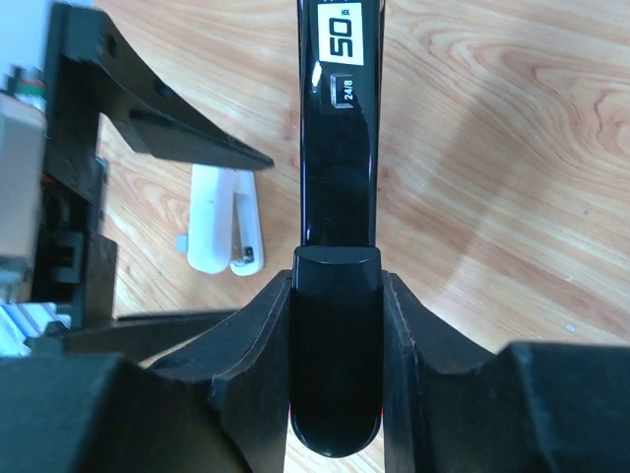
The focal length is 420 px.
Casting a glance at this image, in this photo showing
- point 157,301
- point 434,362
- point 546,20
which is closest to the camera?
point 434,362

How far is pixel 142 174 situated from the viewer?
417 mm

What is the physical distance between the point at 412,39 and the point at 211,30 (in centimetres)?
19.5

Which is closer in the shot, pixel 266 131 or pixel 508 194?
pixel 508 194

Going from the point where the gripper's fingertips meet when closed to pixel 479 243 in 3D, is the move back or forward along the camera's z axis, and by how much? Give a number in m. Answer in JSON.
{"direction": "forward", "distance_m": 0.105}

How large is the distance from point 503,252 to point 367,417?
6.41 inches

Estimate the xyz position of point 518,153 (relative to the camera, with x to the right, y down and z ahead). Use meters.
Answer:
(0.122, -0.050, 0.246)

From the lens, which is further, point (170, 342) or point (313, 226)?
point (170, 342)

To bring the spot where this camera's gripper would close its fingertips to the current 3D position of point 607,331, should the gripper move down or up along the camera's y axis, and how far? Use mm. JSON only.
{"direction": "down", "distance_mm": 34}

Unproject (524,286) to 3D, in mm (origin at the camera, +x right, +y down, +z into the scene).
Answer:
(122, 29, 240)

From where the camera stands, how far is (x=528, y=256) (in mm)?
240

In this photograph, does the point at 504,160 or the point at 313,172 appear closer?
the point at 313,172

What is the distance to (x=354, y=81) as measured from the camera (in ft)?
0.386

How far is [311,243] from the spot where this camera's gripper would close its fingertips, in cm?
2.9

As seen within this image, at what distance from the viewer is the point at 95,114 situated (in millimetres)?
180

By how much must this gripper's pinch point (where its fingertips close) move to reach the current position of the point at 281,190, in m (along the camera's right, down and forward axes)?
(-0.027, -0.053, 0.183)

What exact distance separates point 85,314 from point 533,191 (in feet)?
0.784

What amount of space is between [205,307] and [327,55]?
0.288m

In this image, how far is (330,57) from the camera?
0.384 feet

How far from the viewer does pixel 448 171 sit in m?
0.267

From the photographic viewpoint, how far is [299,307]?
122 millimetres

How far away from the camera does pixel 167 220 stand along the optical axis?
39.5cm

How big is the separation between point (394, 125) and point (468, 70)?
5.8cm

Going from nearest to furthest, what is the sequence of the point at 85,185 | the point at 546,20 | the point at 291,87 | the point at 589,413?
the point at 589,413
the point at 85,185
the point at 546,20
the point at 291,87

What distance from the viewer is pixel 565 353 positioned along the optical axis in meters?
0.033

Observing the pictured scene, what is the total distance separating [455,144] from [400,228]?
64mm

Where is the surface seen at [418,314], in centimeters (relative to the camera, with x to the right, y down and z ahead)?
(2.5, 1.9, 10.1)
